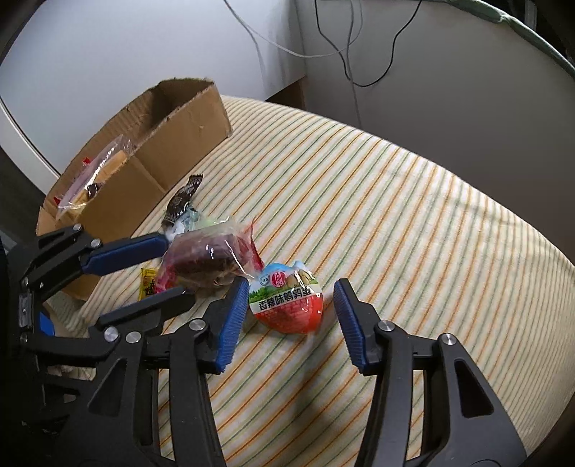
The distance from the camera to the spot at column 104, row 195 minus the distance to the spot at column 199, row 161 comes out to -7.7 centimeters.
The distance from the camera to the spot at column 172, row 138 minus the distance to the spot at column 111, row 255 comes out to 6.5 centimeters.
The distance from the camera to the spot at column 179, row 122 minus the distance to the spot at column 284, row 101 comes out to -46.2 centimeters.
